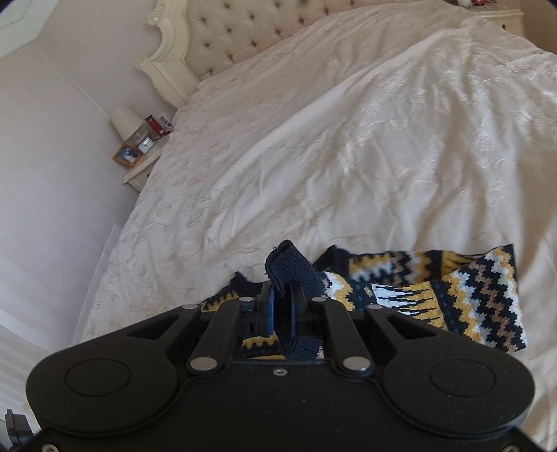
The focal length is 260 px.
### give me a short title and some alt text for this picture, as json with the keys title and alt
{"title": "gripper over a bed", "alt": "a black gripper reaches over a pale bed where a navy, yellow and white patterned cloth is lying, with a tufted headboard behind"}

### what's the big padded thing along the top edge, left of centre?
a tufted cream headboard

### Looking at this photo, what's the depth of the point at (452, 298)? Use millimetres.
244 mm

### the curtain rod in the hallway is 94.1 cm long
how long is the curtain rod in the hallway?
94.1 cm

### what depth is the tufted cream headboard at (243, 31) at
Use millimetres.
1158 mm

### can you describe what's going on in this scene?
a black two-jawed gripper is at a bunched-up patterned cloth in navy, yellow and white, lying on a bed with a pale cover. behind it there's a cream tufted headboard, and a small bedside table with picture frames stands to the left.

